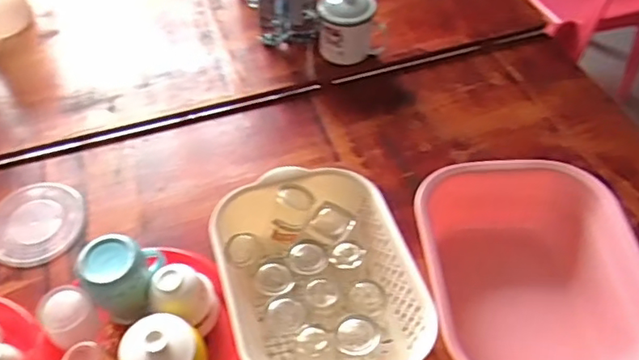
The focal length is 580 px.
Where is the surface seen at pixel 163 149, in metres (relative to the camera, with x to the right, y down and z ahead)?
(-0.255, -0.050, 0.930)

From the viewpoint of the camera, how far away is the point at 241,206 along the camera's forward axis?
2.462 ft

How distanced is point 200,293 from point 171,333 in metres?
0.08

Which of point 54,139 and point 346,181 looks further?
point 54,139

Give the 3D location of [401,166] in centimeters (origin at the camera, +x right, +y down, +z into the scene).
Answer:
(12.5, -2.1, 92.2)

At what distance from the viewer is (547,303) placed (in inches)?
29.69

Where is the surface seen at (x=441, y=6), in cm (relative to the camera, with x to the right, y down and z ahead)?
(23.1, -33.3, 115.2)

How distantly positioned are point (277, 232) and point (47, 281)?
0.33m

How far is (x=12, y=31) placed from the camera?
3.556 feet

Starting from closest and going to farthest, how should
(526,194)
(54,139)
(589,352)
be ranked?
(589,352), (526,194), (54,139)

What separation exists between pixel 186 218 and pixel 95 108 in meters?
0.28

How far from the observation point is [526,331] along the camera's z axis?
74.3 cm

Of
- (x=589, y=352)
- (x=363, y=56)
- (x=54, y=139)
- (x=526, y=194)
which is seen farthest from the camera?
(x=363, y=56)

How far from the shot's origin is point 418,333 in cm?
68.8

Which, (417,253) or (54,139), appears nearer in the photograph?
(417,253)

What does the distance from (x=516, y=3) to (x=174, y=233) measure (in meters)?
0.79

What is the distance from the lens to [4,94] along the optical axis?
106.8cm

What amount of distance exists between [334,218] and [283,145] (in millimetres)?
227

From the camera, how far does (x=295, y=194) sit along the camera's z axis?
0.75m

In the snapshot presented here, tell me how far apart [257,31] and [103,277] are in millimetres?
596

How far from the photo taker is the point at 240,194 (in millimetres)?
755

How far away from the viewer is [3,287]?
76.9 centimetres

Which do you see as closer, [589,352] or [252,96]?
[589,352]
